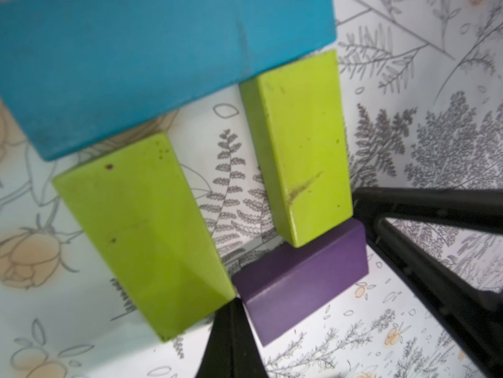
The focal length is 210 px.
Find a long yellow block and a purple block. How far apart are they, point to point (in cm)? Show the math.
Long yellow block: at (292, 97), depth ≈ 6.6 cm
Purple block: at (285, 285), depth ≈ 8.5 cm
Offset across the image ≈ 6.3 cm
Depth offset = 8.5 − 6.6 = 1.9 cm
Distance = √(offset across the image² + depth offset²) = √(6.3² + 1.9²) = 6.6 cm
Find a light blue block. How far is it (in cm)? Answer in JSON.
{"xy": [89, 67], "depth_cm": 4.8}
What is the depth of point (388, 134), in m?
0.106
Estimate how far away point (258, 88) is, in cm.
6.3
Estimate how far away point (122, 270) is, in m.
0.061
